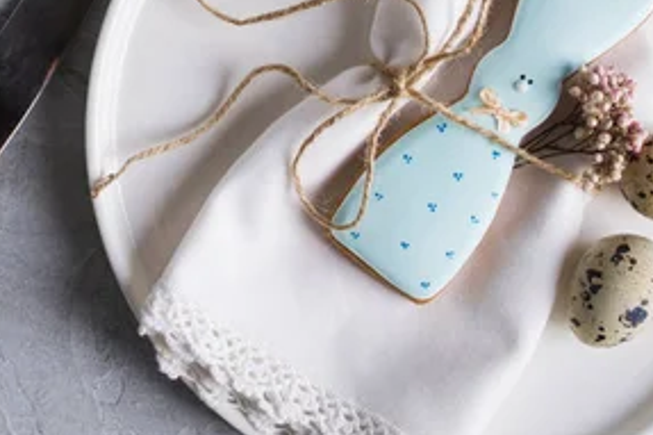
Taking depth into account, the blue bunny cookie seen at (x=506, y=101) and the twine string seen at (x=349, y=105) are 44 mm apart.
